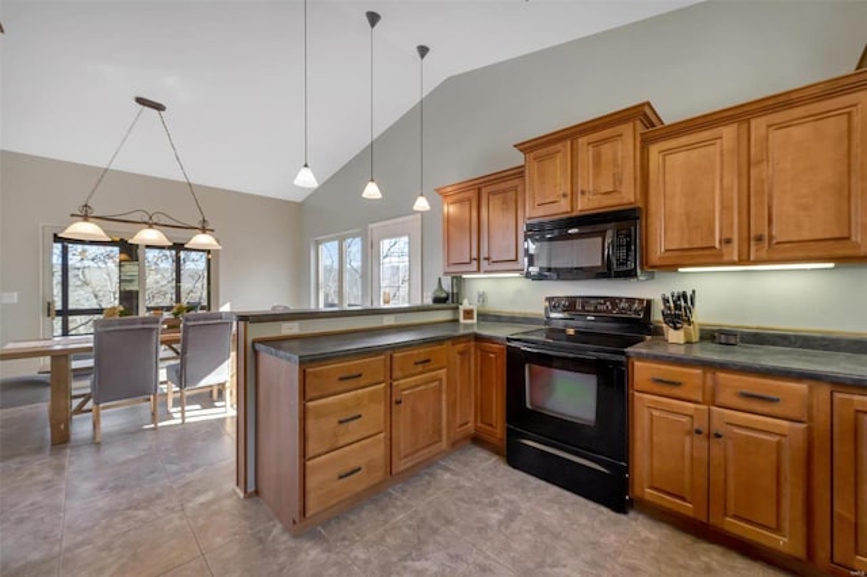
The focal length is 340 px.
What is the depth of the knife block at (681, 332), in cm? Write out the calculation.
Opposite edges: (664, 335), (699, 330)
True span ≈ 22.2 cm
Span in the image = √((699 − 664)² + (335 − 330)²) = 35 px
Distance = focal length × true span ÷ span in the image = 340 × 22.2 ÷ 35 = 215.7 cm
